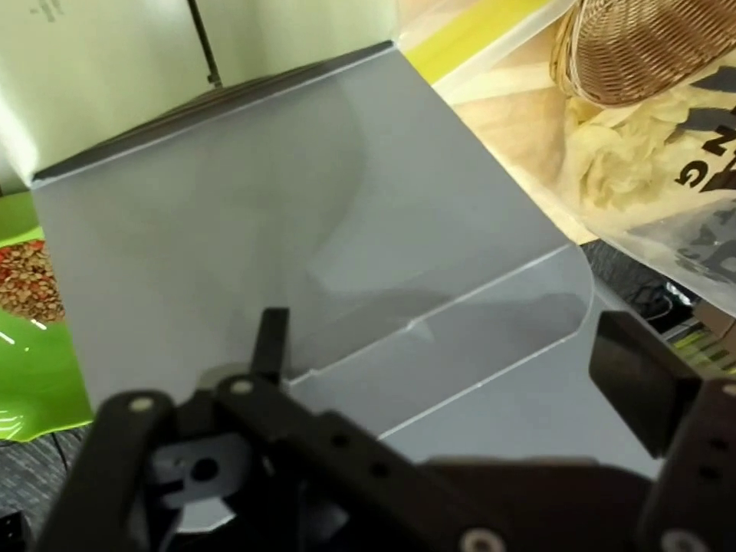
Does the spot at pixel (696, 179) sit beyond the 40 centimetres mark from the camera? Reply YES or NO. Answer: YES.
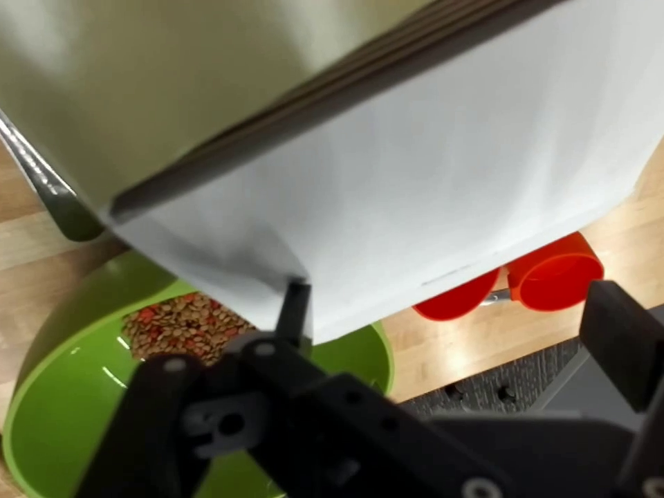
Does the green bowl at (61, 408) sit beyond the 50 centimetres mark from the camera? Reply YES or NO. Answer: NO.
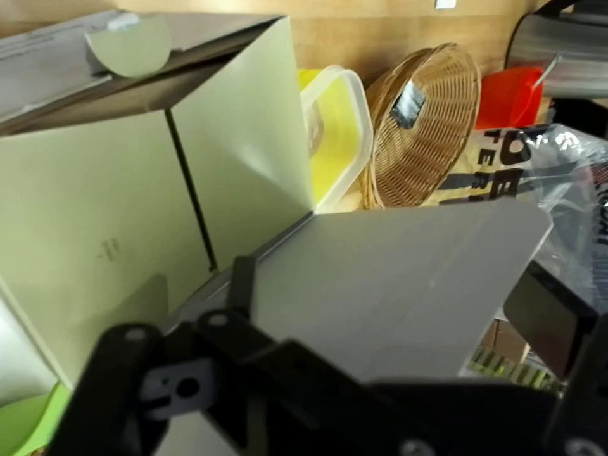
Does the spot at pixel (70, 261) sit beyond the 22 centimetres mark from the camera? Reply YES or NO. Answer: NO.
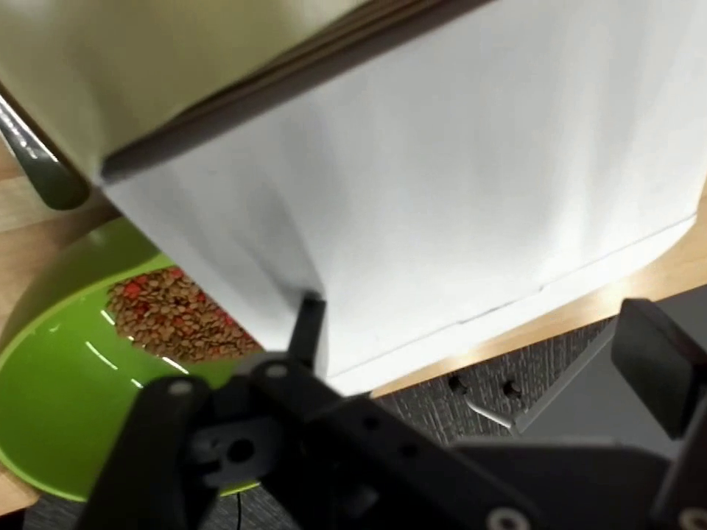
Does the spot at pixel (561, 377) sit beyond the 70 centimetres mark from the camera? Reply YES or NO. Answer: YES.
